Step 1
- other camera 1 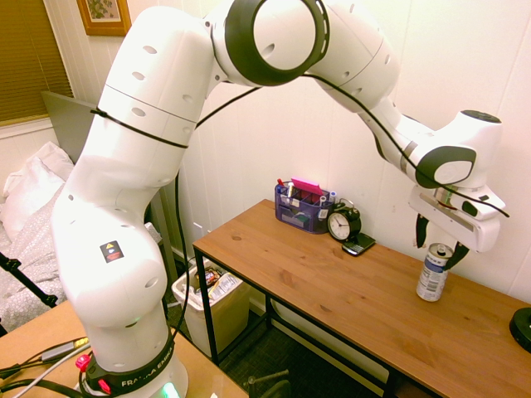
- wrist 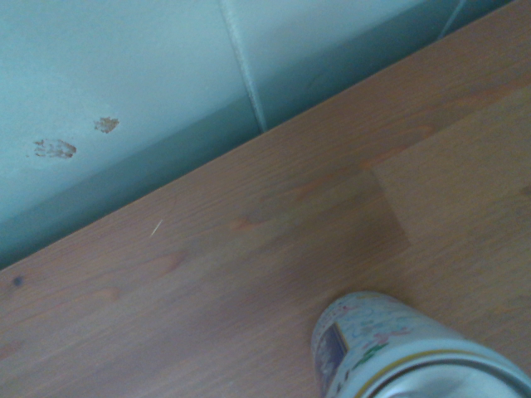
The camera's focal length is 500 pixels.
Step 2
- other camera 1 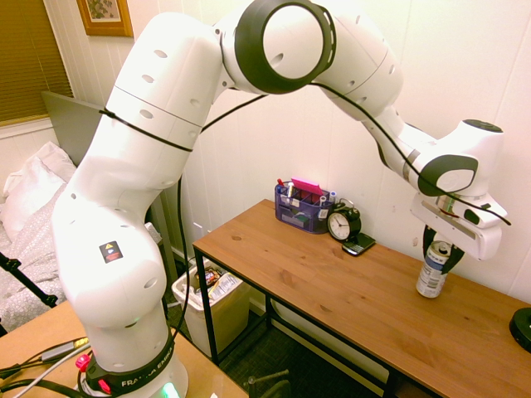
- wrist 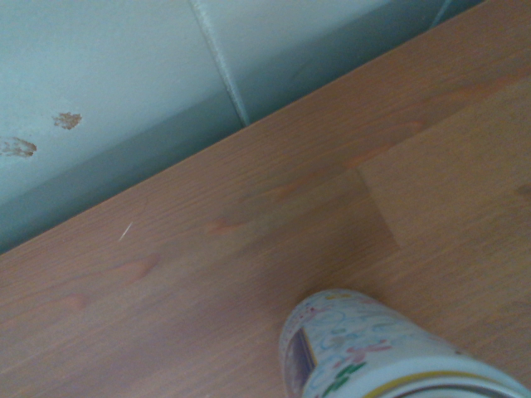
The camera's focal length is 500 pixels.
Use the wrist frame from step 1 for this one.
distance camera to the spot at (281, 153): 27.3 cm
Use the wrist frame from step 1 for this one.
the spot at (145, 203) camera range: 27.4 cm
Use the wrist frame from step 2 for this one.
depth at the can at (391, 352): 13.2 cm
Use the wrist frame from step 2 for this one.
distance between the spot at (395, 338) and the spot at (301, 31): 16.4 cm
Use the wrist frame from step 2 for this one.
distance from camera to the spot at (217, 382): 24.4 cm
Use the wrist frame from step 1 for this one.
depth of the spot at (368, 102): 27.4 cm
